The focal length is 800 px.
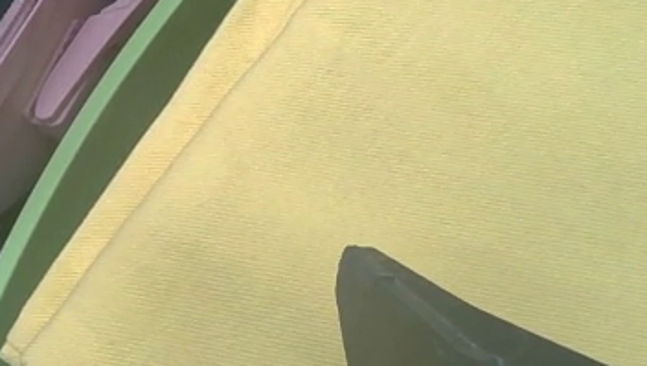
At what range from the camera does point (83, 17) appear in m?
0.29

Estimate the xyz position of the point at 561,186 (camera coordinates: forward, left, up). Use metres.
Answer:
(0.243, -0.065, -0.001)

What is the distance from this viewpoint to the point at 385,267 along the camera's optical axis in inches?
5.26

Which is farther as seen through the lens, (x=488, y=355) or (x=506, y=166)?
(x=506, y=166)

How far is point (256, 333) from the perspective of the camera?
223 millimetres

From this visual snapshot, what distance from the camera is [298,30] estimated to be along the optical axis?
25.0 cm

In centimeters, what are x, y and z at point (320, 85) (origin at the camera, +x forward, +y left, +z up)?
(24.5, 0.2, 2.9)

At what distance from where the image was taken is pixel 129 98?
0.955 feet

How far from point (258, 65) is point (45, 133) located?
103 mm

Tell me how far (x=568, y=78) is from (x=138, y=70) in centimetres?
14.5

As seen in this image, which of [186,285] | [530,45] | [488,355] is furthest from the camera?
[530,45]

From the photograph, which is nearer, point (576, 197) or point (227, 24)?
point (576, 197)

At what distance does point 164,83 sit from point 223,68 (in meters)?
0.05

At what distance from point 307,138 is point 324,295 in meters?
0.05

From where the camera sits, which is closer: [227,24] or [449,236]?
[449,236]

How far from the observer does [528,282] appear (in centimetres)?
23.7

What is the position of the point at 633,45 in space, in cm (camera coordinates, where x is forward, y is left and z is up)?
(25.2, -8.7, 4.0)

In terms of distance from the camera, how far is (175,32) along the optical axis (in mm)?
298

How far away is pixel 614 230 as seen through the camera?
241mm

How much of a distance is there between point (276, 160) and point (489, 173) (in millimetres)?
61

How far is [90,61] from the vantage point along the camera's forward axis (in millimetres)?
289

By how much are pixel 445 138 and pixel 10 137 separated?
0.505ft

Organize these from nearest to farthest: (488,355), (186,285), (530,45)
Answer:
1. (488,355)
2. (186,285)
3. (530,45)
